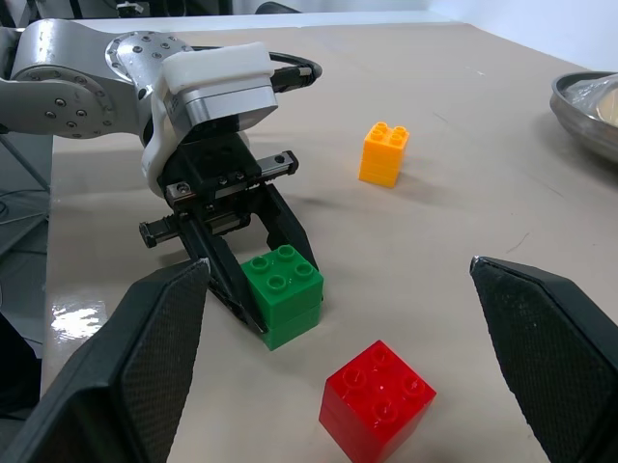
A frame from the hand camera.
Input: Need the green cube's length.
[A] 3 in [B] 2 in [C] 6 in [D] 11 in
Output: [B] 2 in
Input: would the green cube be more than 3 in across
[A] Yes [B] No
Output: [B] No
